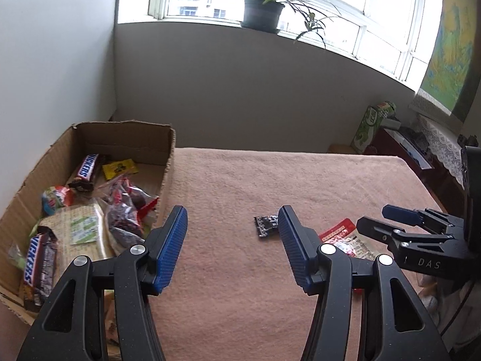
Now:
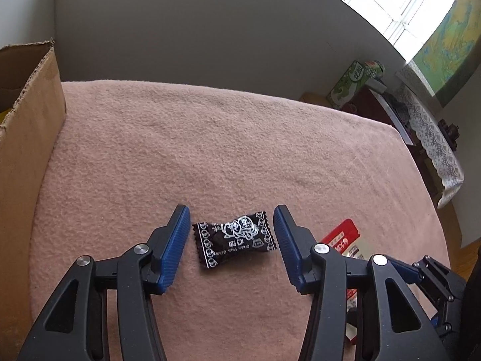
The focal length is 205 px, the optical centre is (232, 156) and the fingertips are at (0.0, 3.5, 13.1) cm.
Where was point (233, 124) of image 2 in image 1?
[271, 171]
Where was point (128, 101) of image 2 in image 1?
[210, 160]
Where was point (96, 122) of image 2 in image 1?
[193, 171]
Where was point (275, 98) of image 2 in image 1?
[298, 153]
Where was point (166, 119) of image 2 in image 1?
[234, 170]
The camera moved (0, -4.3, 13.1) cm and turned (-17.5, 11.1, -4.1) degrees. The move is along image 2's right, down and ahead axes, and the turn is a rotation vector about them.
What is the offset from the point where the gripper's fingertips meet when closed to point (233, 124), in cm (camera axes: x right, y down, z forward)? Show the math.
Same point in image 1: (271, 171)
Lens distortion: small
Without the rotation = (271, 171) rotated by (17.5, -11.1, 4.1) degrees = (232, 109)
Parallax in y = 109 − 124 = -15 px
Pixels from centre = 109 − 156 = -47 px
Depth = (focal length × move down − pixels from centre × move ahead) ÷ parallax = (205 × (-4.3) − (-47) × 13.1) ÷ (-15) = (-881.5 − (-615.7)) ÷ (-15) = -265.8 ÷ (-15) = 17.7 cm
Right of the camera = (x − centre x) × depth ÷ focal length = (233 − 232) × 17.7 ÷ 205 = 0.1 cm
Down from the camera = (y − centre y) × depth ÷ focal length = (124 − 156) × 17.7 ÷ 205 = -2.8 cm
Offset = (right, down, depth) − fingertips = (0.1, -2.8, 17.7) − (0.0, 3.5, 13.1) = (0.1, -6.3, 4.6) cm
Would the fingertips close on that exact spot? no
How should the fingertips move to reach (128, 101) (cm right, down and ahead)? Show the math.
Same point in image 1: (210, 160)
Lens distortion: too large to triangulate
Depth by eye ≈ 15.4 cm
Right of the camera ≈ -8.9 cm
Down from the camera ≈ -4.7 cm
Offset = (right, down, depth) − fingertips = (-8.9, -4.7, 15.4) − (0.0, 3.5, 13.1) = (-8.9, -8.2, 2.3) cm
Would the fingertips close on that exact spot? no
